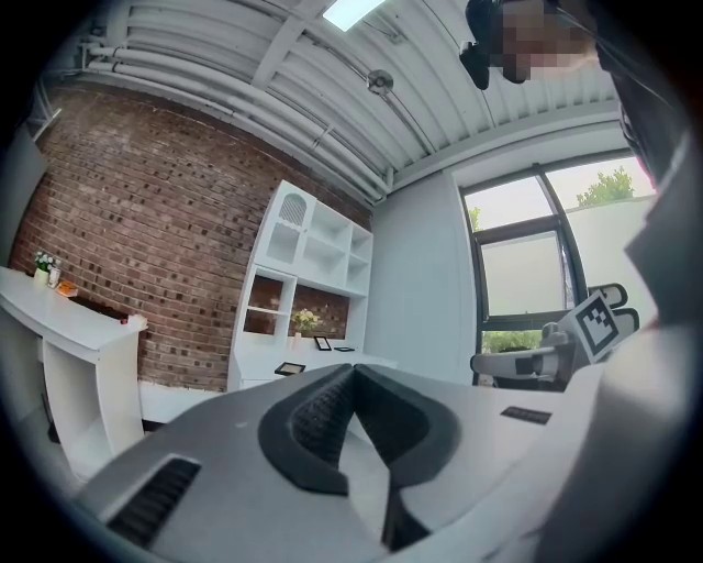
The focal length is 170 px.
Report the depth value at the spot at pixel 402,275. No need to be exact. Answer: About 160 cm
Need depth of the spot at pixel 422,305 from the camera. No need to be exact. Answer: About 136 cm
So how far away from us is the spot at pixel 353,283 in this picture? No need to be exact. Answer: About 162 cm
